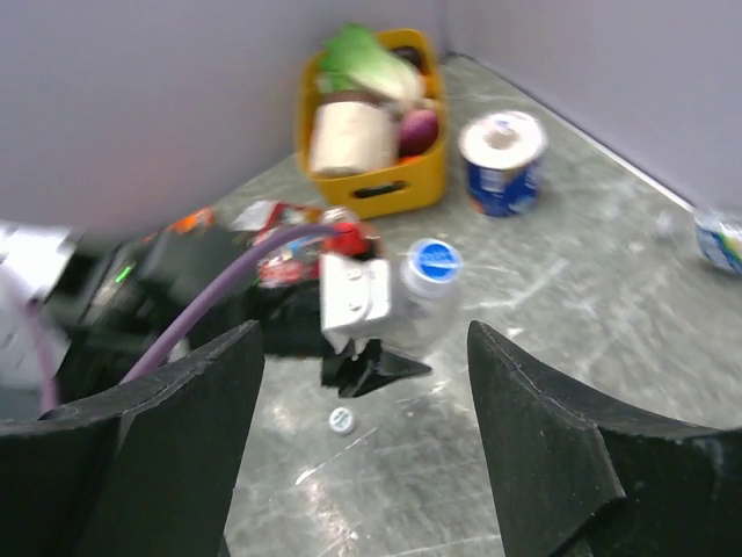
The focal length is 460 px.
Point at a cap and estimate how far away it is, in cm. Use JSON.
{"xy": [431, 267], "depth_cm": 27.0}
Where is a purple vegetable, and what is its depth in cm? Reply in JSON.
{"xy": [419, 128], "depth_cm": 63.4}
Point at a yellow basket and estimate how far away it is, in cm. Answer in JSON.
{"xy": [413, 185], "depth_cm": 63.3}
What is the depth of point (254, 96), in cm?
76.2
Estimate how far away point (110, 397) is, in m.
0.086
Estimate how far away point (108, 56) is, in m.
0.618
